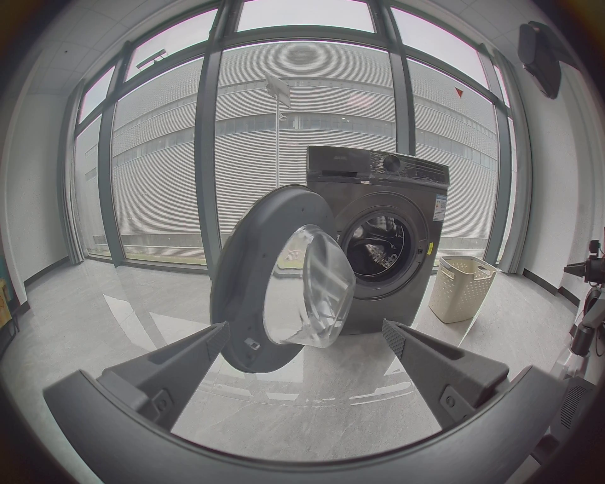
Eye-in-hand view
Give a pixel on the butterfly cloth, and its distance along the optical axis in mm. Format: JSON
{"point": null, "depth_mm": null}

